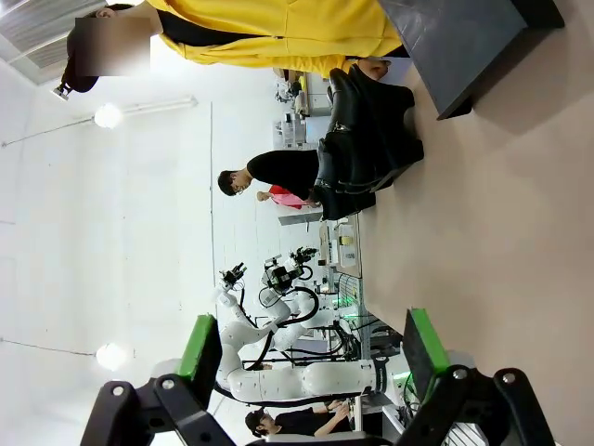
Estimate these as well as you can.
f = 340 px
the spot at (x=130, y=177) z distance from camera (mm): 4683
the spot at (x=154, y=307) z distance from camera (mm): 4643
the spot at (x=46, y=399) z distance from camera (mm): 3926
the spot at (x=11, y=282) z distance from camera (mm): 3850
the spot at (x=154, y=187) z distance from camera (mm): 4793
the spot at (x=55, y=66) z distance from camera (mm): 3734
